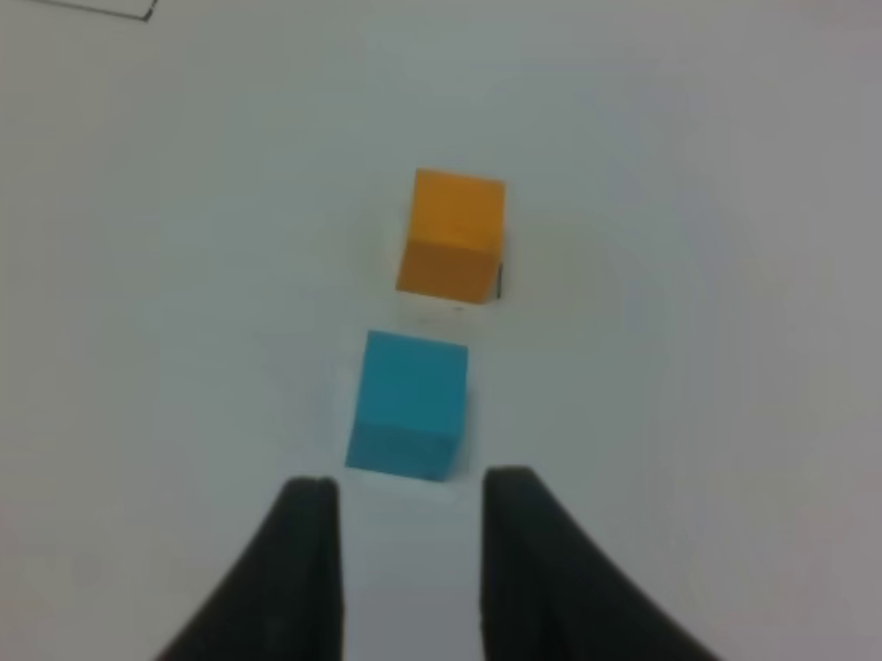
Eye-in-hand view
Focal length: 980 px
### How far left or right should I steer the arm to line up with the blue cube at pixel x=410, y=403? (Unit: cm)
2 centimetres to the right

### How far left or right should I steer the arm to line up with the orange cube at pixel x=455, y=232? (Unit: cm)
4 centimetres to the right

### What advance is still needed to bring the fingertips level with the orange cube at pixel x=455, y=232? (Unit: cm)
Roughly 28 centimetres

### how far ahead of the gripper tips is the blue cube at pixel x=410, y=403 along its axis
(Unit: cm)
Roughly 22 centimetres

